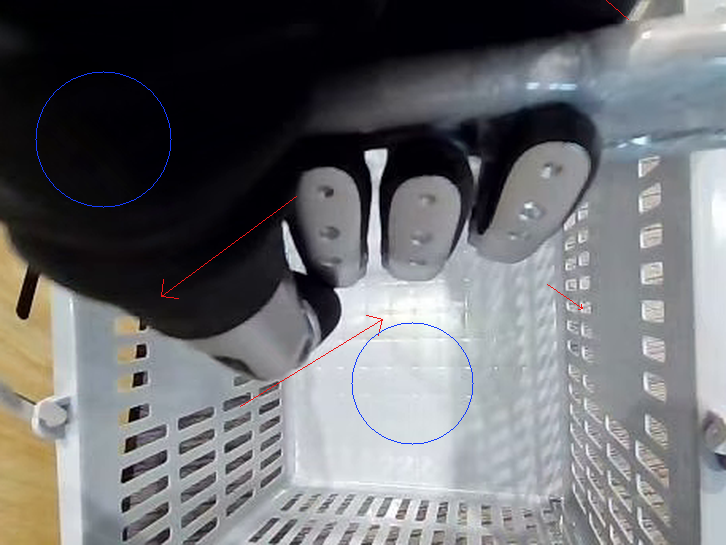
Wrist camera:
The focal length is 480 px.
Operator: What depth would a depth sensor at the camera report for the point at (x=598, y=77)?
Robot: 0.069 meters, roughly.
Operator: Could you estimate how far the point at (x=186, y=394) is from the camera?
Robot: About 0.267 meters.
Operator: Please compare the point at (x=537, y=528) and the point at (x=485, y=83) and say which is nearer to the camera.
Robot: the point at (x=485, y=83)
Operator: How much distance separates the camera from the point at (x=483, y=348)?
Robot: Somewhere near 0.355 meters.
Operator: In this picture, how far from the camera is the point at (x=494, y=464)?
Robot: Roughly 0.344 meters from the viewpoint.
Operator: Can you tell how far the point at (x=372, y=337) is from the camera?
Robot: Maybe 0.370 meters.
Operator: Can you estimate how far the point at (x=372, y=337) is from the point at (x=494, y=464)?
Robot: The distance is about 0.126 meters.
